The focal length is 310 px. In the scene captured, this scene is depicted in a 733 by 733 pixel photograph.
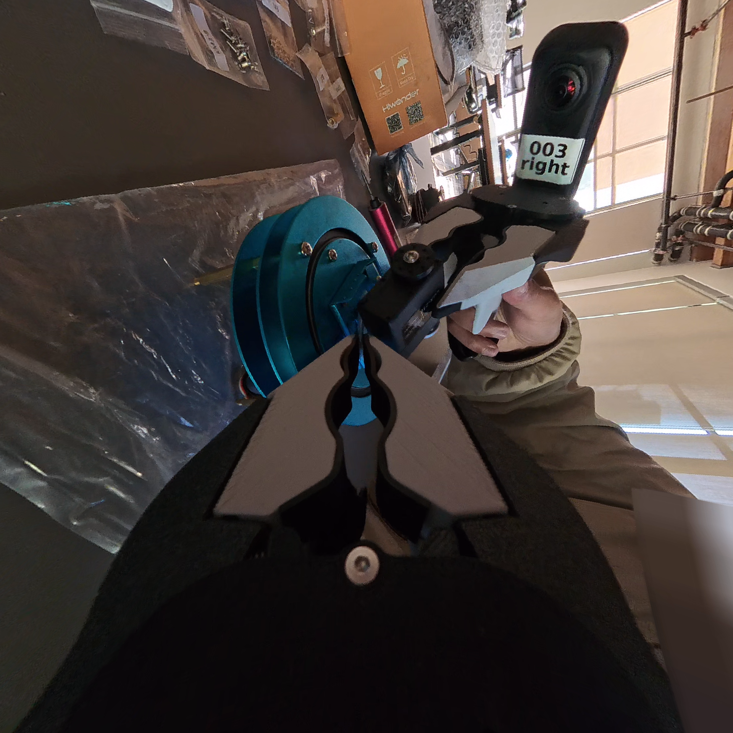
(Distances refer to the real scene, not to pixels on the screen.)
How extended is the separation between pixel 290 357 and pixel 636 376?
3449 millimetres

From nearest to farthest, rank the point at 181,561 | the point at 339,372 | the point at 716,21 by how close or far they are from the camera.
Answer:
the point at 181,561 → the point at 339,372 → the point at 716,21

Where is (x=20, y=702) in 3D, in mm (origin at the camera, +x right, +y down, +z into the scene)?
(-117, 113, 104)

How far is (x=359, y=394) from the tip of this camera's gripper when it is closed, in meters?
0.031

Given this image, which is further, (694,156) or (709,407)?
(694,156)

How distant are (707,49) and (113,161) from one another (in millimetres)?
6907

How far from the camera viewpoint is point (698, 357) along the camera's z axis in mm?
2621

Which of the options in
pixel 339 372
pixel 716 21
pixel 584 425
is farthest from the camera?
pixel 716 21

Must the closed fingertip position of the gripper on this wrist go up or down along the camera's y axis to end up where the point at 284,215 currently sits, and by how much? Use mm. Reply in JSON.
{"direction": "up", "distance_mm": 52}

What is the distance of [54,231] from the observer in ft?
0.386

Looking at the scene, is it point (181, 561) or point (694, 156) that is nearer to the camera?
point (181, 561)

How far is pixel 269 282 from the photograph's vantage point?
0.400ft

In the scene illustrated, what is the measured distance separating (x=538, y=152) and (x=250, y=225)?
20.1 centimetres

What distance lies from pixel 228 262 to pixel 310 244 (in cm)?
8.1

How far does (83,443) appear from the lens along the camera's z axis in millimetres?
121

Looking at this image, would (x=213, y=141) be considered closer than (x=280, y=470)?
No

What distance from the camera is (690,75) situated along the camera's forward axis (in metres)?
3.987

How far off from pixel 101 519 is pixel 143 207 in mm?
139

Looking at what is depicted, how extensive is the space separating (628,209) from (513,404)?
6410 mm

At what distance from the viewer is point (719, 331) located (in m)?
2.861

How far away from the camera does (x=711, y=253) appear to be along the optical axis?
4.439m

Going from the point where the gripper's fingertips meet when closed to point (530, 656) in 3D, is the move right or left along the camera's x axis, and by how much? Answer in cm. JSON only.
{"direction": "right", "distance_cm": 2.2}

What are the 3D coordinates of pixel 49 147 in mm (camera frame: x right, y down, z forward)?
(-122, -84, 118)

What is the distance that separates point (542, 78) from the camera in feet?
0.591

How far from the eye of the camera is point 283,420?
0.086 meters

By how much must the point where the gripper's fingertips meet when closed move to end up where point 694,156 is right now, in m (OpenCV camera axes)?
(4.564, -2.909, 4.124)

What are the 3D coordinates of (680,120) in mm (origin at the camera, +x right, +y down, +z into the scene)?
(4287, -3360, 4193)
